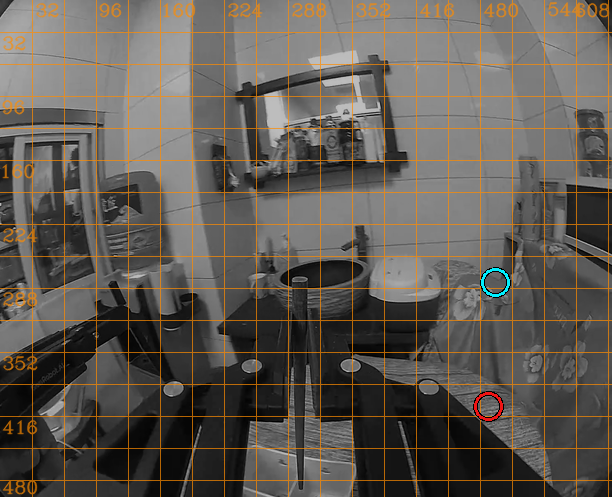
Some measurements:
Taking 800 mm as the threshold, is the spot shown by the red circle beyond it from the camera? no
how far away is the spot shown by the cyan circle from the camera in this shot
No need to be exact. 696 mm
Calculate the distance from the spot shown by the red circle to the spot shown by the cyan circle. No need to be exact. 494 mm
